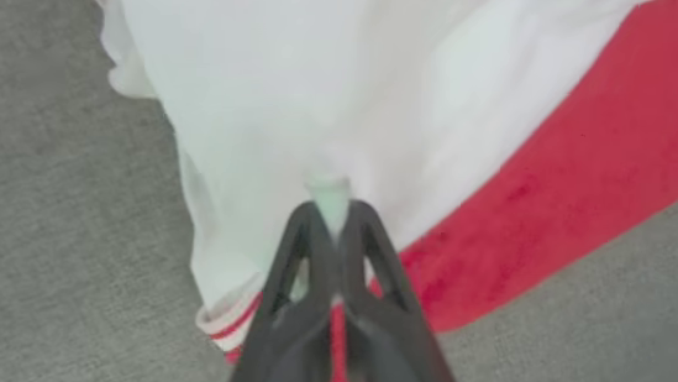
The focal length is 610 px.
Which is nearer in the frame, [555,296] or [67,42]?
[67,42]

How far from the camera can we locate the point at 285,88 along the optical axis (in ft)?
0.477

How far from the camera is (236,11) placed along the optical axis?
0.461 feet

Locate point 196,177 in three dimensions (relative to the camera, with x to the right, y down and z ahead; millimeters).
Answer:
(-35, -4, 148)

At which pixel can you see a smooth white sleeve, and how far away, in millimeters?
(343, 33), 147 millimeters

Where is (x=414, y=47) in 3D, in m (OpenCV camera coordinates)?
(0.019, -0.036, 0.148)

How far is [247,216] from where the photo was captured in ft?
0.496

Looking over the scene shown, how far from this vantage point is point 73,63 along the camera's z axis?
0.495 ft

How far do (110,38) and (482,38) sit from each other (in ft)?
0.301

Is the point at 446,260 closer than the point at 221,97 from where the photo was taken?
No

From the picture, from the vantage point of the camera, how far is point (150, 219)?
0.164 m

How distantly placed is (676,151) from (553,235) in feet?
0.157

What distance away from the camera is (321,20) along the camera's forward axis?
0.145 metres

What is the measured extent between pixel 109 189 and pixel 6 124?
0.099 ft

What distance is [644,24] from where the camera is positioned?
0.174 m

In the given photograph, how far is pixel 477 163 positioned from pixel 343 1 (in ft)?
0.176

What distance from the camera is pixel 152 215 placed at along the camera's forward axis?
0.164m

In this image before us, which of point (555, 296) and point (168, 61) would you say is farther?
point (555, 296)
